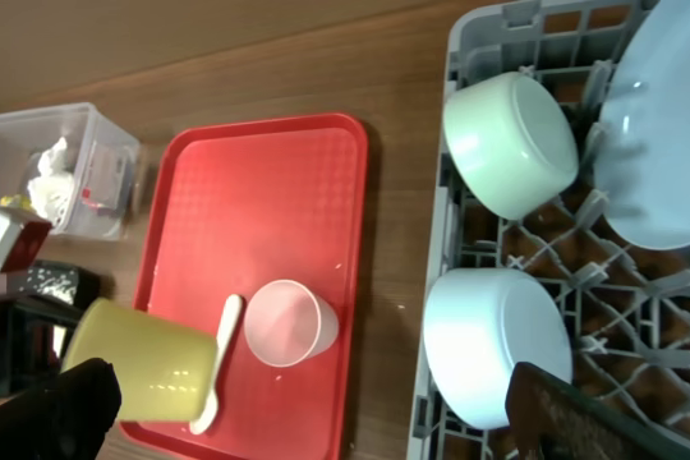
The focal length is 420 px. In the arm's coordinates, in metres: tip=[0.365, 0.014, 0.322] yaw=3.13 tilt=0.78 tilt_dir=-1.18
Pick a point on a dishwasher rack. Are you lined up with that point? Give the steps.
Dishwasher rack: at (638, 295)
Going straight down, the gripper lands at: (425, 358)
Gap right in the picture ~ 0.161 m
Gap up in the picture ~ 0.049 m
Picture right, in the arm's axes = (cos(yaw), sin(yaw)) = (cos(3.13), sin(3.13)) = (-1.000, 0.012)
Picture up, in the arm's axes = (-sin(yaw), cos(yaw)) = (-0.012, -1.000)
Move = gap right * picture right + gap up * picture up = 0.161 * (-1.000, 0.012) + 0.049 * (-0.012, -1.000) = (-0.162, -0.047) m
New position = tip + move = (0.365, 0.014) + (-0.162, -0.047) = (0.203, -0.033) m
Distance to move = sqrt((-0.162)**2 + (-0.047)**2) = 0.169 m
Lined up (within 0.02 m)? 0.169 >= 0.02, so no
